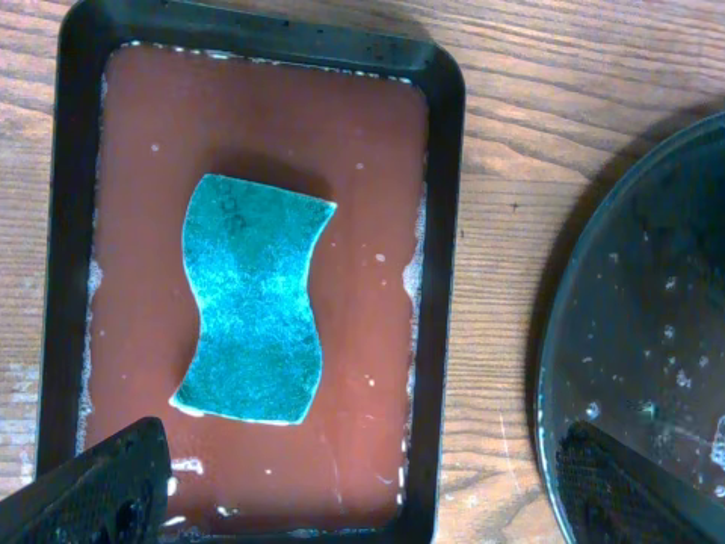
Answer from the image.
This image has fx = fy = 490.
With the teal sponge and the small rectangular reddish-brown tray at <135, 136> compared, the object at the smaller distance from the fingertips is the teal sponge.
In image terms, the vertical direction the small rectangular reddish-brown tray at <135, 136> must move to reach the black tray at <633, 302> is down.
In the image, the sideways direction toward the black tray at <633, 302> for the gripper is right.
